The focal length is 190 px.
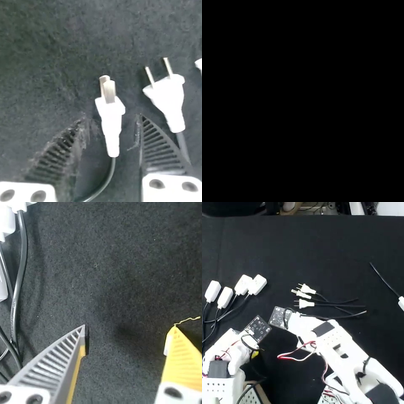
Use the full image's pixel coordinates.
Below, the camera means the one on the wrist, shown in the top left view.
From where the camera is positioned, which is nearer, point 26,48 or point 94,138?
point 26,48

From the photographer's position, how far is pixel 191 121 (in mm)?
135

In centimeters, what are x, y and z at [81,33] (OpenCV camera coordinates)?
(-1.1, -3.9, 11.0)

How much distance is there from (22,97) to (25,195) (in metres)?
0.062

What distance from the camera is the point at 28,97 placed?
0.118 meters

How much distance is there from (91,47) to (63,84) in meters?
0.028

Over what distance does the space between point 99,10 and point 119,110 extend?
0.191ft

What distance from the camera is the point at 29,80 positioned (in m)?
0.115

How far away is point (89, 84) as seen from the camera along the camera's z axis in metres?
0.120

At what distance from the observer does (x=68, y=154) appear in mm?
99

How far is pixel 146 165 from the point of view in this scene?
88 mm

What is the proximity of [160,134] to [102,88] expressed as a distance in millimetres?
45

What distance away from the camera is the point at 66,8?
0.346 ft

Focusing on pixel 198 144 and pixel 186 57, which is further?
pixel 198 144

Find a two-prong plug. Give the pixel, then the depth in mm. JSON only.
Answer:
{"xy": [110, 110], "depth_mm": 115}

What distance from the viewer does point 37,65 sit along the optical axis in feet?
0.371

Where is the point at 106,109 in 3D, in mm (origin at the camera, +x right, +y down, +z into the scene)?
(3, 5, 115)
